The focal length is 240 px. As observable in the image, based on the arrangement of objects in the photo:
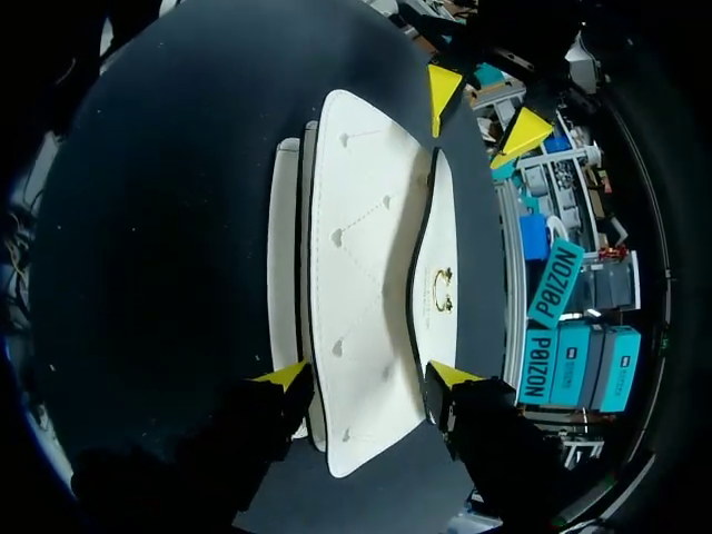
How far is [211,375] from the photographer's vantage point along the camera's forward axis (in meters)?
0.10

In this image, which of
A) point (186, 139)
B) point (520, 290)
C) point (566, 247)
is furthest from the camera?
point (520, 290)

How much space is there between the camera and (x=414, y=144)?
0.448 feet

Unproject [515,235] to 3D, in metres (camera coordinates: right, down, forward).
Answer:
(0.617, -0.169, 0.831)

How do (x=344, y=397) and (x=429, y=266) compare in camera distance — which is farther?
(x=429, y=266)

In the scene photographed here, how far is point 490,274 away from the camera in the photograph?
402 mm

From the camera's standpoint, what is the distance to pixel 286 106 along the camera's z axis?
135mm

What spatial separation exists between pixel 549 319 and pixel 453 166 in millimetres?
791

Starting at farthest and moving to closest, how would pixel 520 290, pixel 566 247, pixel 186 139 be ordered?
pixel 520 290 > pixel 566 247 > pixel 186 139

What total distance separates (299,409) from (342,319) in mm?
43

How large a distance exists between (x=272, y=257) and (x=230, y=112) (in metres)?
0.10

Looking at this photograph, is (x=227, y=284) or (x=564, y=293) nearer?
(x=227, y=284)

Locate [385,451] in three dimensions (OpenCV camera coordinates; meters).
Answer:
(0.018, 0.171, 0.183)

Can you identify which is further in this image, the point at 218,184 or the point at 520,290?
the point at 520,290

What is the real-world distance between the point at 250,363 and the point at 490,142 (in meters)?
2.82

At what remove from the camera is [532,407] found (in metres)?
2.10

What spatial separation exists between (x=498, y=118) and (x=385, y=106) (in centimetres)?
336.0

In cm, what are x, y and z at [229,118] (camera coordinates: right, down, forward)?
(-8.9, -10.2, 10.7)

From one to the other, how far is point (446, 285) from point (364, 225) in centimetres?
7.5

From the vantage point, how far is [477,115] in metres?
2.56

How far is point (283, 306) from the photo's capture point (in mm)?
131

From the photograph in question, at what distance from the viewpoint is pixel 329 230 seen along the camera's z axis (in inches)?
3.73

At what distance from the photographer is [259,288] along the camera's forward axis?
0.12 metres
